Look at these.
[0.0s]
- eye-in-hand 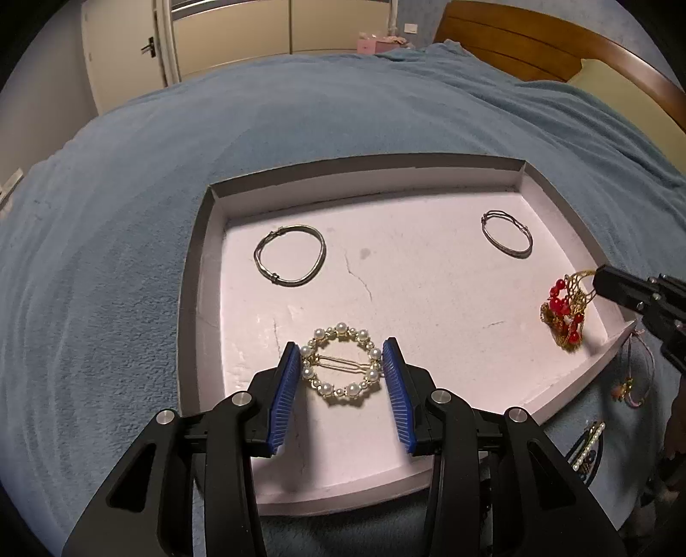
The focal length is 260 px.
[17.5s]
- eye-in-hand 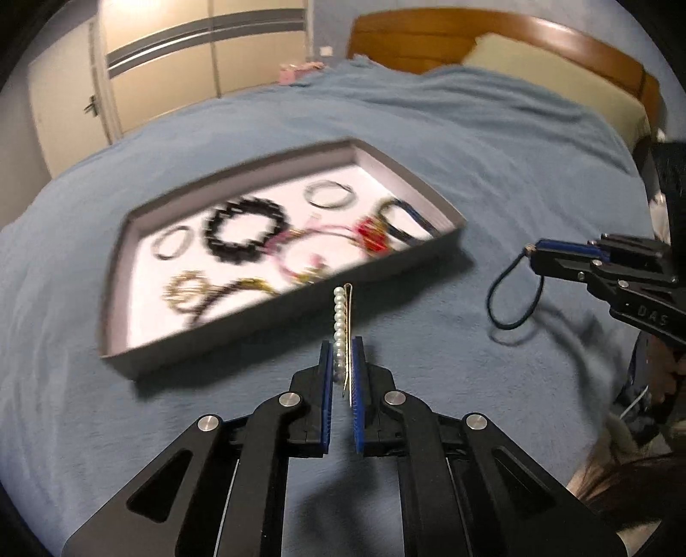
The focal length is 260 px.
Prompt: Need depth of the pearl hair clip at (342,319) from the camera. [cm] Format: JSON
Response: {"estimate_cm": 13.6}

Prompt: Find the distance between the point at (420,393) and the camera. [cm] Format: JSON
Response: {"estimate_cm": 14.4}

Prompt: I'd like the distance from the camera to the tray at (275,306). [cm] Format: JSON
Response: {"estimate_cm": 15.2}

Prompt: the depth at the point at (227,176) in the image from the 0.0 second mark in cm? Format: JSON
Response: {"estimate_cm": 21.8}

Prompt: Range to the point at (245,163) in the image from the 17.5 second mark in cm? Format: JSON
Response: {"estimate_cm": 25.8}

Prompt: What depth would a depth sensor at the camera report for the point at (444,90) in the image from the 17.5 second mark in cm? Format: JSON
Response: {"estimate_cm": 57.8}

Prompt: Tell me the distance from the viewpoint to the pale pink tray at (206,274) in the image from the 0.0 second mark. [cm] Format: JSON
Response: {"estimate_cm": 14.1}

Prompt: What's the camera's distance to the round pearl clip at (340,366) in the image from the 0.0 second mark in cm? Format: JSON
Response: {"estimate_cm": 12.9}

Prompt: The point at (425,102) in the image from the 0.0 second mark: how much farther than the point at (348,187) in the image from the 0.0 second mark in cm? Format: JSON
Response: {"estimate_cm": 18.4}

